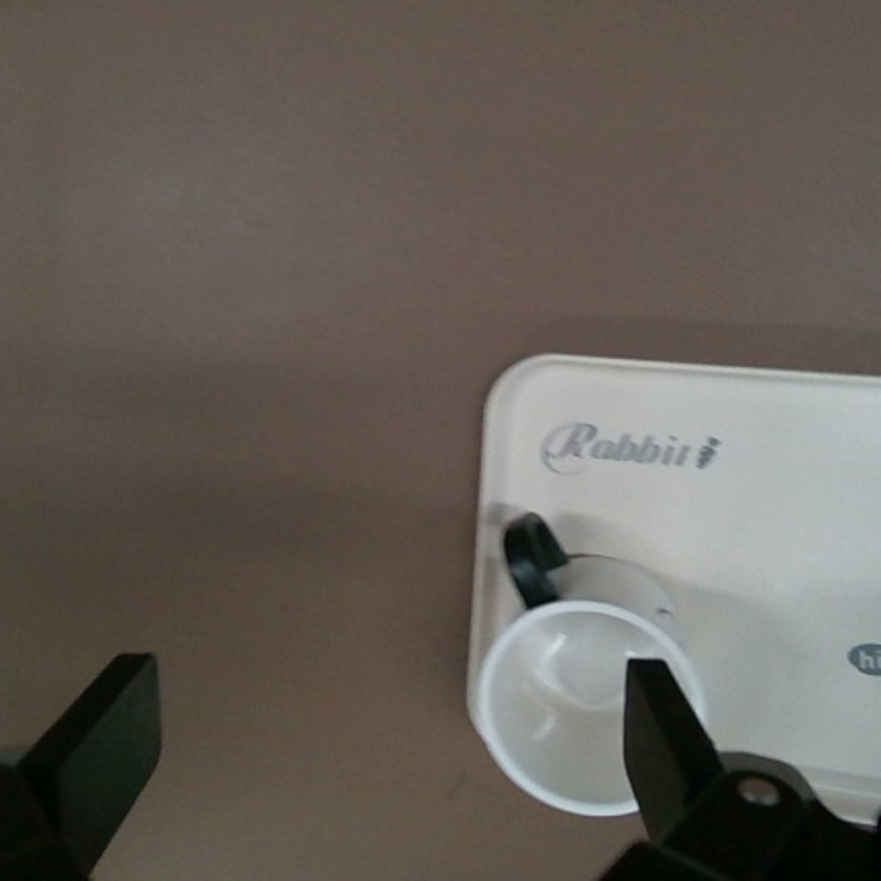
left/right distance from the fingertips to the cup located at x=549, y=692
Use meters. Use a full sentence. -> The lateral shift required before the jaws line up with the cup located at x=549, y=692 is 0.068 meters to the right.
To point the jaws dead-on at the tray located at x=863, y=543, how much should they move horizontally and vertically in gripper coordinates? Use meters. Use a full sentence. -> The gripper should go 0.214 meters to the right and 0.026 meters down.
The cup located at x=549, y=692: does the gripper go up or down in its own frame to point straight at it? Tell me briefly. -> Move the gripper down.
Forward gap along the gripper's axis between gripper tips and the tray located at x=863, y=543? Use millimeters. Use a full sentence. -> The tray located at x=863, y=543 lies ahead of the gripper tips, along the gripper axis, by 214 millimeters.
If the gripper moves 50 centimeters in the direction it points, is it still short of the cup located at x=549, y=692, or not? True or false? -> False
